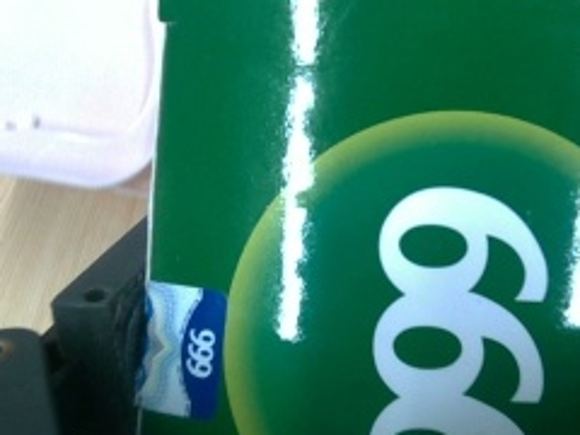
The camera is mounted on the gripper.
What depth would a depth sensor at the camera report for the surface at (223,325), in millimetres? -> about 72 mm
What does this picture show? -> A close-up of a shiny green box with large white digits, with a pale pink object and a black gripper part at the left.
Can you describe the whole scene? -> A glossy green box with a yellow-green ring and big white sixes or nines fills most of the view, with a blue and white seal on its edge. A pale pink object rests on a light wood-look surface at the upper left. Black gripper parts reach in from the lower left.
For this image, determine the depth of the green box seen at (462,252). Measure in millimetres. -> about 66 mm
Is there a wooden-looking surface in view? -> Yes, a light wood-look surface shows at the left.
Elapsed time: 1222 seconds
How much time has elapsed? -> 1222 seconds
